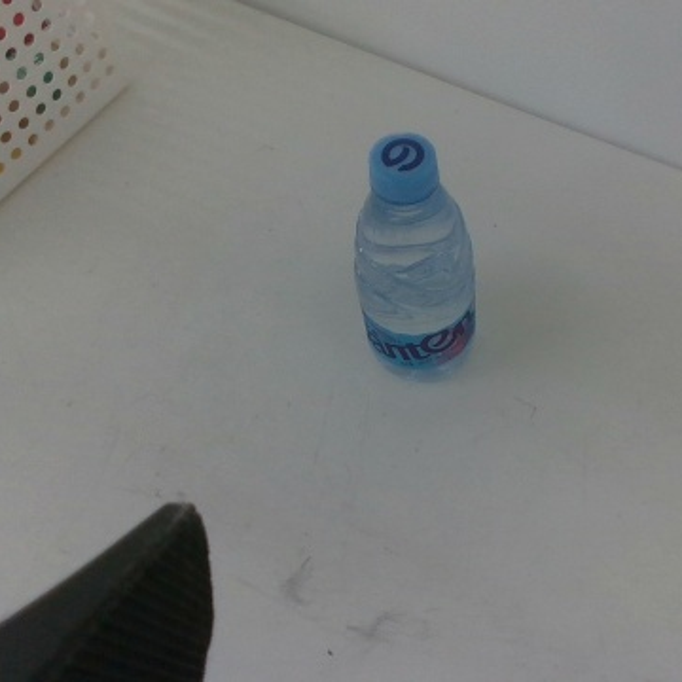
Q: what correction lines the end effector up with the blue cap? horizontal and vertical
Tell me briefly.
A: Roughly 1.6 cm to the left and 1.1 cm up.
Q: What's the fingertip-to-target distance if the target is the bottle? Tell me briefly.
A: Around 29.2 cm, I'd say.
Q: Camera-to-blue cap range? Tell me briefly.
A: The depth is 37.2 cm.
